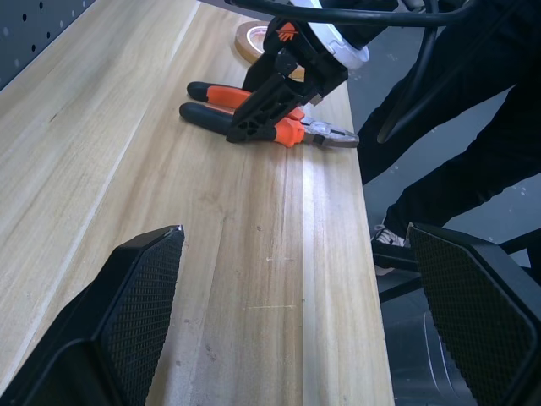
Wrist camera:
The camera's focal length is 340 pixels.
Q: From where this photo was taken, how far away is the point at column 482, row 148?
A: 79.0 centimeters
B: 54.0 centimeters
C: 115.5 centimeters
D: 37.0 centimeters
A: A
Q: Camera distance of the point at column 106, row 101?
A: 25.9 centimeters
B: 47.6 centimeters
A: A
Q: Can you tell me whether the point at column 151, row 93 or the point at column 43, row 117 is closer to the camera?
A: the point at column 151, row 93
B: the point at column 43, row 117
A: B
